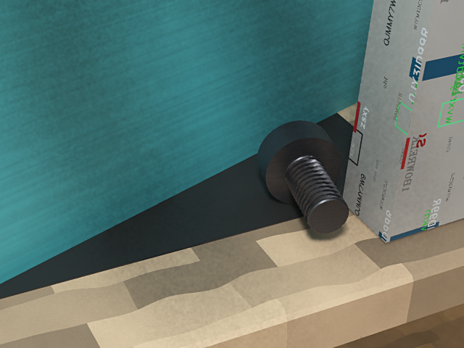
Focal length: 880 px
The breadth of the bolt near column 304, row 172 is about 3.6 cm.
